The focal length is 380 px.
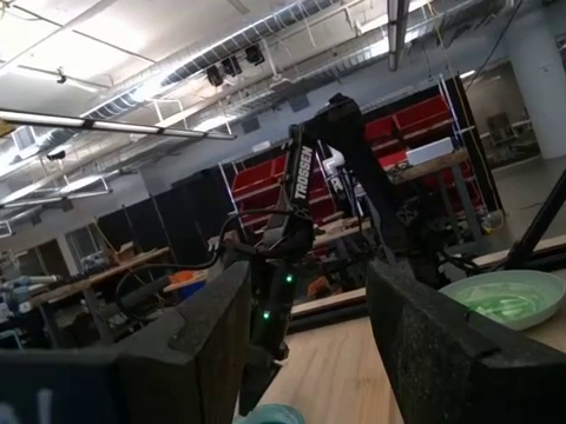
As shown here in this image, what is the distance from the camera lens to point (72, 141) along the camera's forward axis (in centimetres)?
470.7

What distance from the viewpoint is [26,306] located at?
3.011 m

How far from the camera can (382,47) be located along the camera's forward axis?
4.547 metres

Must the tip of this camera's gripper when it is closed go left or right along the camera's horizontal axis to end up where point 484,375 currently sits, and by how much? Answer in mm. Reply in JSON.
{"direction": "right", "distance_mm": 21}

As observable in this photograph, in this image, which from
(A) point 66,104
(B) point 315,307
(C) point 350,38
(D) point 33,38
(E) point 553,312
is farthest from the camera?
(C) point 350,38

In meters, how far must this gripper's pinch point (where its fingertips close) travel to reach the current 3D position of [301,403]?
0.488

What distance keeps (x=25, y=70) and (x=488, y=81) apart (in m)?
4.844

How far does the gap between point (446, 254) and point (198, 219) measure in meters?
3.806

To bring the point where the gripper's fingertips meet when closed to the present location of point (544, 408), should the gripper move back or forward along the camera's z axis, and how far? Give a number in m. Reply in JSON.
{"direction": "back", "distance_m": 0.063}

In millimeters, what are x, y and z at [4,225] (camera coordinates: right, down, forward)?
(-3600, 175, 4860)

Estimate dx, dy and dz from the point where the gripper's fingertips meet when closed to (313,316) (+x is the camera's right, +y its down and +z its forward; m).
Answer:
(0.056, 0.207, 0.720)

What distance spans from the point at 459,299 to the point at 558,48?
5.004 meters

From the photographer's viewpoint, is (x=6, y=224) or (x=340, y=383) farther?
(x=6, y=224)

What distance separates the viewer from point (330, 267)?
10.272 feet

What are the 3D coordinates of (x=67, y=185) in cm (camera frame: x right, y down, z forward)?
(-276.8, -34.1, 486.9)

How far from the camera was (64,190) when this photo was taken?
4.866m

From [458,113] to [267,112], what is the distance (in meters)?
2.315

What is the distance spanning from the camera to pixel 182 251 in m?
4.320

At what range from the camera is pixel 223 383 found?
7.2 centimetres

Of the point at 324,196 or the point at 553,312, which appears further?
the point at 324,196

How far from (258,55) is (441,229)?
4.068m

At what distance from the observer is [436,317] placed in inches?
2.82

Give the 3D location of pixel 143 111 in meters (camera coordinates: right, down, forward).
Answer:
(-1.729, -1.247, 4.709)

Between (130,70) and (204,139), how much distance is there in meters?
1.391

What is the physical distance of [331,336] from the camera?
0.725 metres

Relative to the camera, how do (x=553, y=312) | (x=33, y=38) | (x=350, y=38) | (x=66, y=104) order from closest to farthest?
(x=553, y=312) → (x=33, y=38) → (x=66, y=104) → (x=350, y=38)

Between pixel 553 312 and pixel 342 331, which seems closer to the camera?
pixel 553 312
